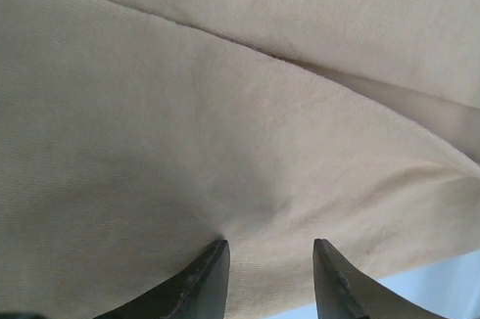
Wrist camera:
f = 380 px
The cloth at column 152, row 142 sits 11.4cm from the camera.
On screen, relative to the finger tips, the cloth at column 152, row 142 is higher.
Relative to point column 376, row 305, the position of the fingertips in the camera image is higher.
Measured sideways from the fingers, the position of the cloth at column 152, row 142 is 3.4cm left.
